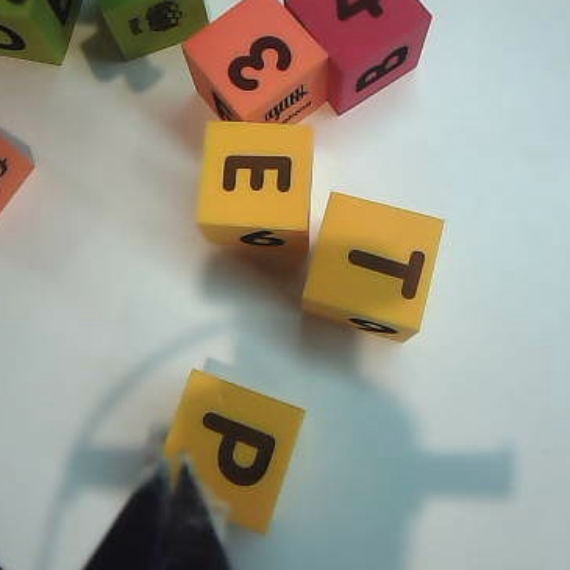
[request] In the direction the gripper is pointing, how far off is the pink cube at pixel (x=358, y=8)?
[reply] 27.9 centimeters.
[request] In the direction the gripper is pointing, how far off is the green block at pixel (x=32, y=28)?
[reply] 29.4 centimeters.
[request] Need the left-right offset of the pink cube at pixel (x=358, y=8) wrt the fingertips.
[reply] Right 6.1 centimeters.
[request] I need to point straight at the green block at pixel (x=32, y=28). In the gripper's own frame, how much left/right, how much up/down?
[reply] Left 10.2 centimeters / down 3.2 centimeters.
